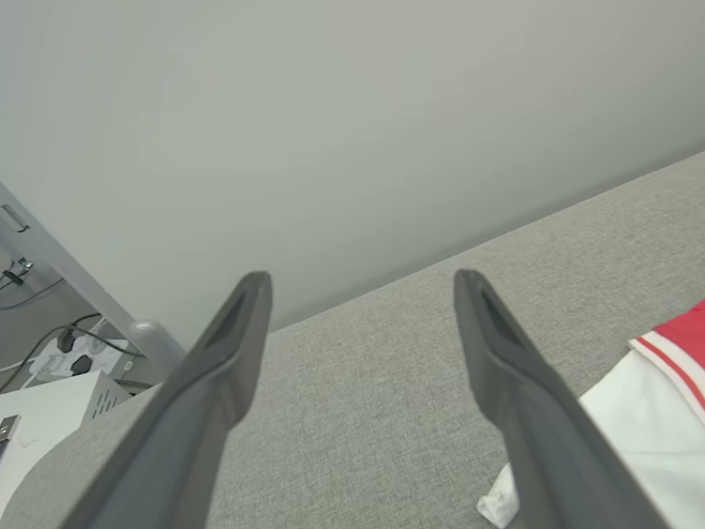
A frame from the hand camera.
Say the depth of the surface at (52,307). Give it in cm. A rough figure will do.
114 cm
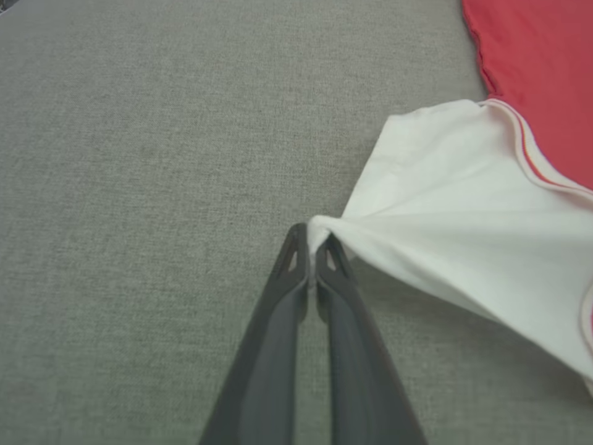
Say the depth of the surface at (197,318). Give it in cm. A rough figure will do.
12 cm
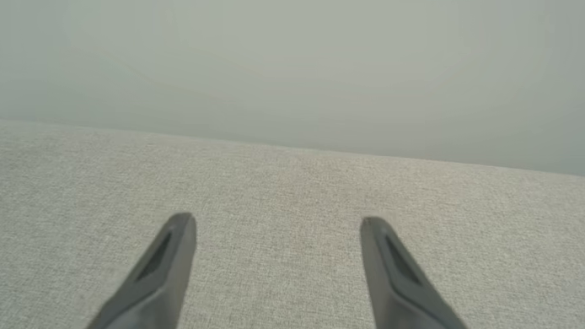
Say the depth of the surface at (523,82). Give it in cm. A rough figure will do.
59 cm
